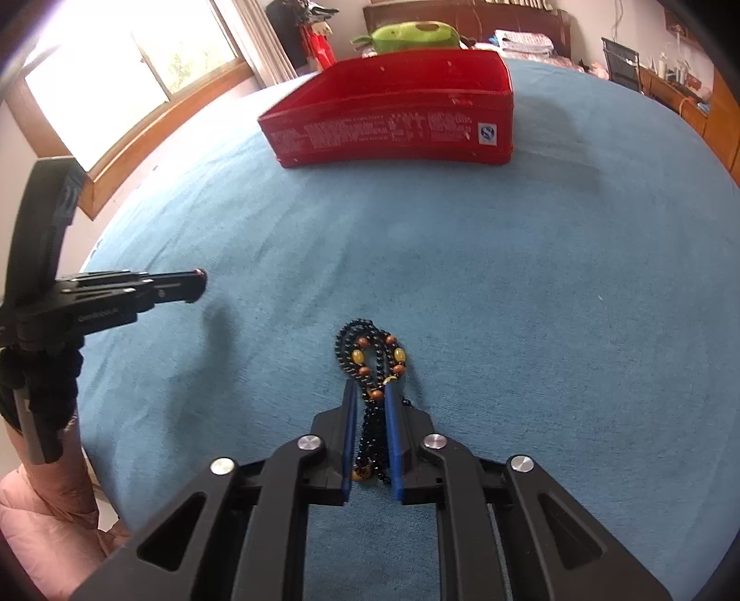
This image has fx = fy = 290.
Q: Does the gap between the lens and pixel (x=532, y=452) exceed 6 cm?
A: yes
Q: Which one is more in the foreground, pixel (x=600, y=253) or pixel (x=562, y=165)?
A: pixel (x=600, y=253)
Q: whether pixel (x=439, y=288) is farther from the viewer than pixel (x=159, y=309)
A: no
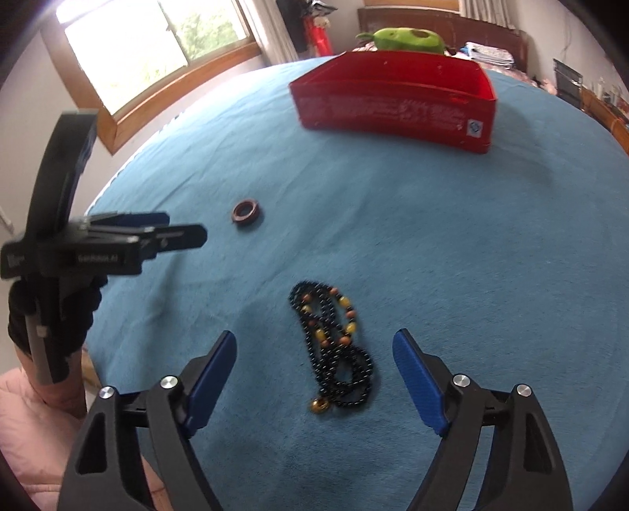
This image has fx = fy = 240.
Q: Does the gap between the lens and pixel (x=508, y=284) exceed 30 cm?
A: no
Q: Which one is more in the foreground, pixel (x=174, y=184) or pixel (x=396, y=386)?
A: pixel (x=396, y=386)
Q: whether pixel (x=149, y=218) is farther from the viewer than pixel (x=429, y=449)
A: yes
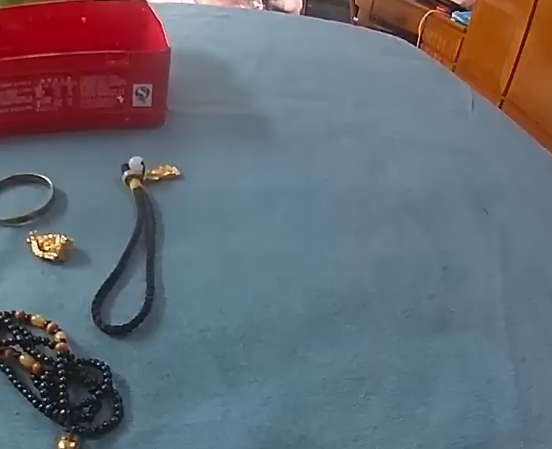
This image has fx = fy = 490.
Q: Does the gap between the lens and pixel (x=121, y=280) exceed 40 cm?
A: no
Q: Which one is more in the foreground, pixel (x=25, y=336) or pixel (x=183, y=25)?
A: pixel (x=25, y=336)
Q: whether pixel (x=4, y=286) is farther from the viewer than pixel (x=462, y=56)
A: no
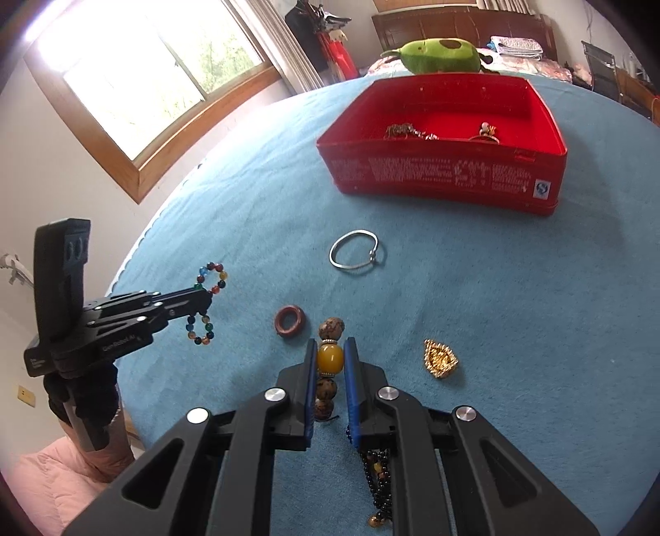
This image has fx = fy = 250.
Q: Does the gap between the lens and pixel (x=299, y=230) exceed 50 cm?
A: no
Q: Which one is more in the foreground, pixel (x=255, y=69) or pixel (x=114, y=242)?
A: pixel (x=114, y=242)
Q: whether pixel (x=404, y=266) is farther from the viewer than pixel (x=223, y=224)
A: no
